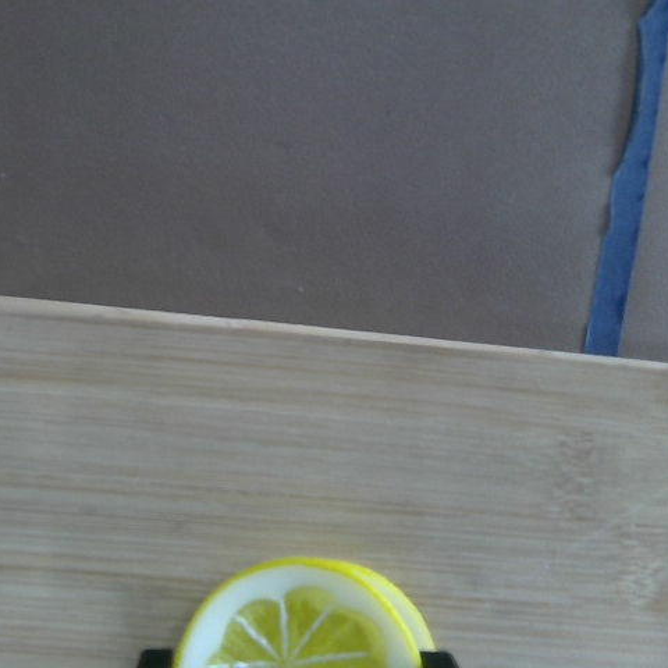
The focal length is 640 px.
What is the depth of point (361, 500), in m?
0.162
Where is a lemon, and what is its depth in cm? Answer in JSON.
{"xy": [290, 613], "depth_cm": 14.0}
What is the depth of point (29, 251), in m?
0.173
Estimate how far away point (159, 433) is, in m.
0.159
